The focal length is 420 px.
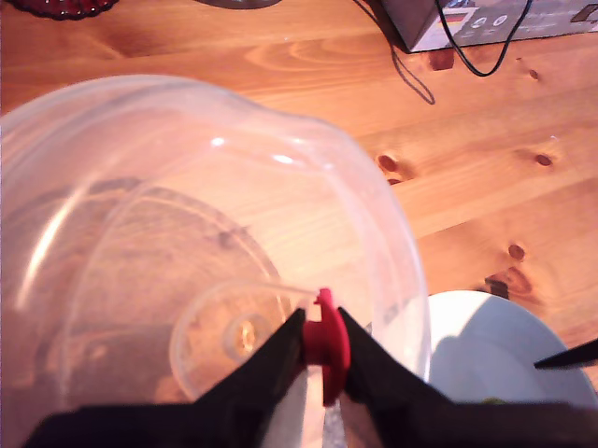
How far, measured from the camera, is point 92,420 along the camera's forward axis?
5.6cm

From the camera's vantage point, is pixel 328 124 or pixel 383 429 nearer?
pixel 383 429

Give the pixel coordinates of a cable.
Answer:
(477,72)

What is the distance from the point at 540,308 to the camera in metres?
0.34

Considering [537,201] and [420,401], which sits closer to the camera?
[420,401]

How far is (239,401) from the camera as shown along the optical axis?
80mm

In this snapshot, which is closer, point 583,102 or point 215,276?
point 215,276

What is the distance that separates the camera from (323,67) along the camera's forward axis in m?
0.35

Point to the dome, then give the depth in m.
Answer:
(188,243), 0.260 m

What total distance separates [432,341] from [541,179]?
0.669 ft

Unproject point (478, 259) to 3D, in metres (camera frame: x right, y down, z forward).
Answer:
(0.135, 0.022, 0.339)

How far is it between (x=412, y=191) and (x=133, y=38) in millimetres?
238

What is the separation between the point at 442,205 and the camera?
345mm

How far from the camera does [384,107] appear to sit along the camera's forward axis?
36.0cm

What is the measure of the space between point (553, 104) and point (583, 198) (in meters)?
0.10

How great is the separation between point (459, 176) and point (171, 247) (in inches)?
9.54

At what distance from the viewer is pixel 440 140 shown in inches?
14.47

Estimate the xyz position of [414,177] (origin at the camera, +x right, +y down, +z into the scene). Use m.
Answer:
(0.086, -0.045, 0.346)

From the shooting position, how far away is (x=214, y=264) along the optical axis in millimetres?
263
